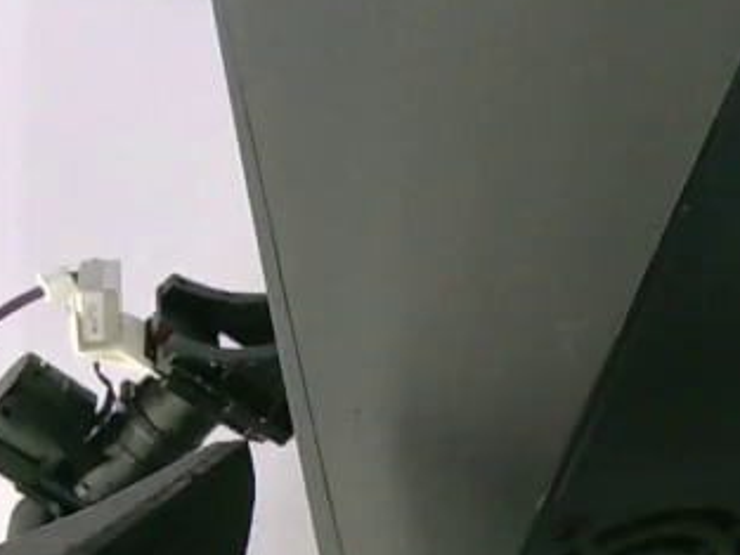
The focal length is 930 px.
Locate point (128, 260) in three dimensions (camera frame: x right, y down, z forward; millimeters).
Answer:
(-250, -16, 1034)

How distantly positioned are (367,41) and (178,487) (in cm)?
10.0

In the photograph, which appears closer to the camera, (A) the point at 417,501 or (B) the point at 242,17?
(A) the point at 417,501

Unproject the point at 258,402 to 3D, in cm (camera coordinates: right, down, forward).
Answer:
(-6.9, 8.1, 60.8)

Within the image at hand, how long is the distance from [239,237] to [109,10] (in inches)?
10.75

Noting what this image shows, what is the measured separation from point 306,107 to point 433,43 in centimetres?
9.9

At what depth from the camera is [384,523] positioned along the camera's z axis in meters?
0.169

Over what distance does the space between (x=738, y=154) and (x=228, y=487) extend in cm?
9.2

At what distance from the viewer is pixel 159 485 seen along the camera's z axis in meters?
0.132

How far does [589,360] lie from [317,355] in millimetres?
133

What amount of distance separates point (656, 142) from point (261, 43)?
25.3cm

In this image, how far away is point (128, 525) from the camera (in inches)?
4.52

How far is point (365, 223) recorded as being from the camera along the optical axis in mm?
188

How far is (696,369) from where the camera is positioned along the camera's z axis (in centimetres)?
9.8

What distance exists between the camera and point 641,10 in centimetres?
8.9

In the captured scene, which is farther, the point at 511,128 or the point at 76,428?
the point at 76,428

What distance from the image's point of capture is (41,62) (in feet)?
3.365

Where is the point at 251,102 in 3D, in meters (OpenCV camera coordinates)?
(-0.040, -0.061, 0.337)

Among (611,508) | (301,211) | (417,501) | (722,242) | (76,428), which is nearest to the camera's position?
(722,242)

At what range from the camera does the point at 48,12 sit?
1.031m

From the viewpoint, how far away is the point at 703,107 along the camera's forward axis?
0.079 meters

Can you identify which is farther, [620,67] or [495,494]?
[495,494]

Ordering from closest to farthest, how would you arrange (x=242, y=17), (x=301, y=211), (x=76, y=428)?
1. (x=301, y=211)
2. (x=242, y=17)
3. (x=76, y=428)
